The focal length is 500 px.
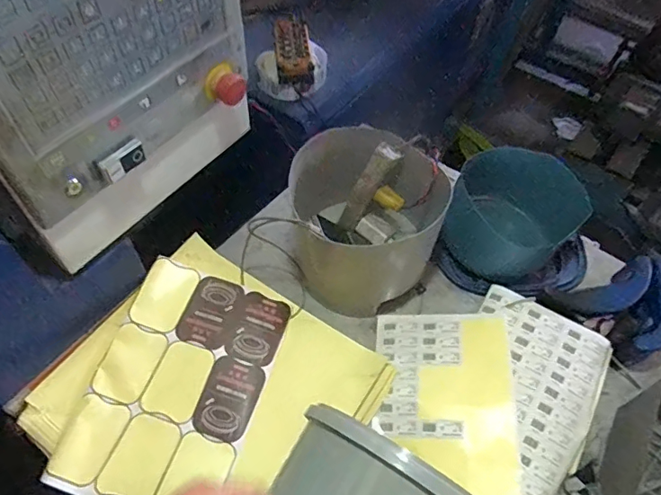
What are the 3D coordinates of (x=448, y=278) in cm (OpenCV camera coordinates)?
(19.8, 5.2, 84.7)

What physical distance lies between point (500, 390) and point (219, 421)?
37.9 centimetres

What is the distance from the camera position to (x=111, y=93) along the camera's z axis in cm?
52.1

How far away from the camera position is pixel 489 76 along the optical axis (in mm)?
1940

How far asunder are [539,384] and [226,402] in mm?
431

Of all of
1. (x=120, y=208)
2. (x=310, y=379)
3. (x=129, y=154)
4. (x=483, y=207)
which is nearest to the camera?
(x=129, y=154)

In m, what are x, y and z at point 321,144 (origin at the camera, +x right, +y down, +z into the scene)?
(-0.013, -0.150, 0.730)

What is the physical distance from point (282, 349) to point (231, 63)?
0.419 metres

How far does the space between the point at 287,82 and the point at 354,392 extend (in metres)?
0.646

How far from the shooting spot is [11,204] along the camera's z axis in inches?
19.40

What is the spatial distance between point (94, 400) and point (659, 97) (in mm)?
1767

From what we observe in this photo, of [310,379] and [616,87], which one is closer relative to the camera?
[310,379]

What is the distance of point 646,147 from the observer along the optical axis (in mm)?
1600

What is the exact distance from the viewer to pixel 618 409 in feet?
2.363

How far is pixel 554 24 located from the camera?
216.8 centimetres

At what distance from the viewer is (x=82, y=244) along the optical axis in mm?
600

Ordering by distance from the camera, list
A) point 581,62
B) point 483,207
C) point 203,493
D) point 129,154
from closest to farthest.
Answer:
1. point 203,493
2. point 129,154
3. point 483,207
4. point 581,62

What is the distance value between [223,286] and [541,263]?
0.516 meters

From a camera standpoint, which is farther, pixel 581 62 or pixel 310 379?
pixel 581 62

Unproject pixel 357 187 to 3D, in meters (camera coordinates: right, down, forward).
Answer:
(0.041, -0.091, 0.762)

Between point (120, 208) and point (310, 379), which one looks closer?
point (120, 208)

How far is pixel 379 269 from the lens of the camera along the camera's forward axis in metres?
0.705

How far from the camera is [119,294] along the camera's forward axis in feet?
2.395
